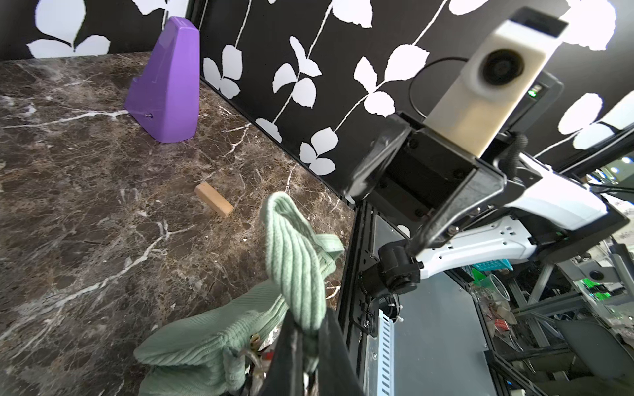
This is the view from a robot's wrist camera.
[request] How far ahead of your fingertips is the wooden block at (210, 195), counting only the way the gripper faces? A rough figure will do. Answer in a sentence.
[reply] Looking down the gripper's axis, the fingertips are behind the wooden block at (210, 195) by 31 cm.
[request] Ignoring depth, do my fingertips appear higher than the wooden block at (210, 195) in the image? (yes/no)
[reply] No.
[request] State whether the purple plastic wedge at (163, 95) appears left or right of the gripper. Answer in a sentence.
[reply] With the gripper as reference, the purple plastic wedge at (163, 95) sits to the left.
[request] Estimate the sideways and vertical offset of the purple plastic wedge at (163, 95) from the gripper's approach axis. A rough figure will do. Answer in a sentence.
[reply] Aligning the claw with the purple plastic wedge at (163, 95) in gripper coordinates takes 26 cm to the left and 5 cm up.
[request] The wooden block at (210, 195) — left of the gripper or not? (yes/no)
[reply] Yes
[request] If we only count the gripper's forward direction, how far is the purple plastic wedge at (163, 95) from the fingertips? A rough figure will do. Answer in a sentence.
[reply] Projected onto the approach axis, the distance from the fingertips to the purple plastic wedge at (163, 95) comes to 36 cm.
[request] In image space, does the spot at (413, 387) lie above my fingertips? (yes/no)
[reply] No.
